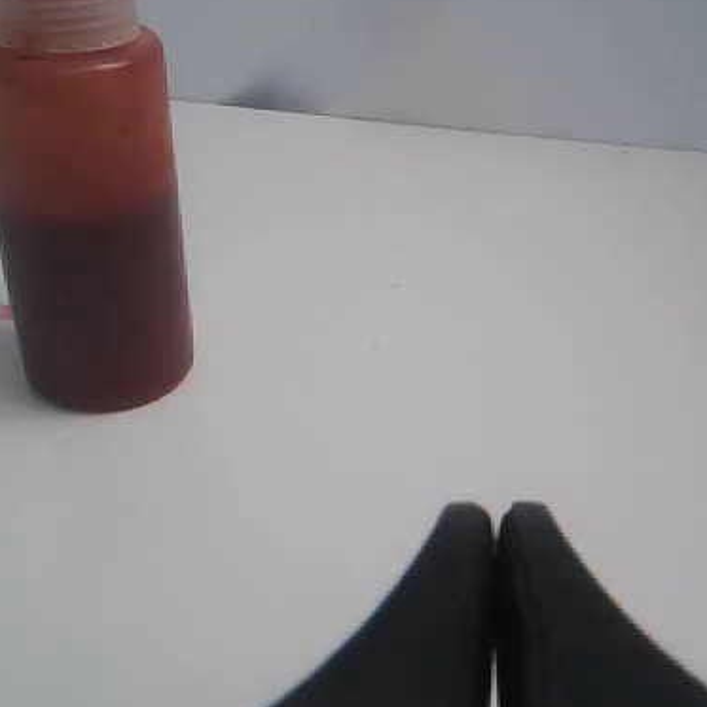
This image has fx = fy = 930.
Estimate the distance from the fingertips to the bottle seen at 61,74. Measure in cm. 30.0 centimetres
